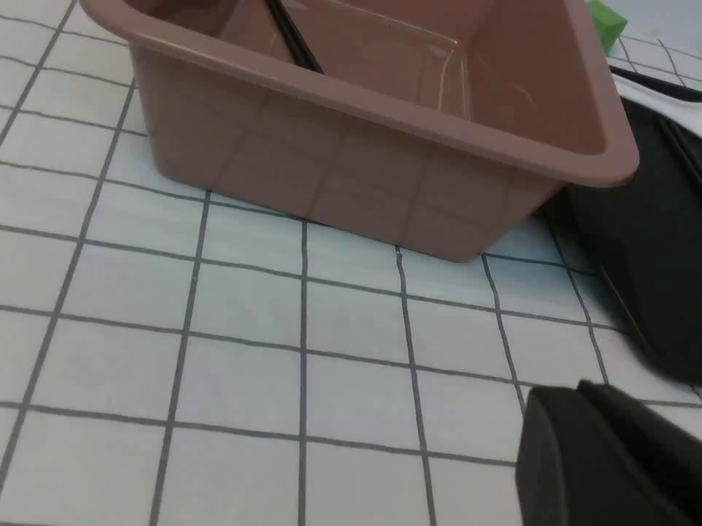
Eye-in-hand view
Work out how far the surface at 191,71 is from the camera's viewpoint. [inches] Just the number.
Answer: 9.8
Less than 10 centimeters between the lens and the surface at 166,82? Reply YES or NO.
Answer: NO
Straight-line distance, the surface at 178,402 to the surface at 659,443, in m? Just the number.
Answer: 0.175
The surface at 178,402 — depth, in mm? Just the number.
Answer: 236
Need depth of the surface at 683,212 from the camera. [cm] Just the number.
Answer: 42.7
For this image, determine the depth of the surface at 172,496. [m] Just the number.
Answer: 0.212
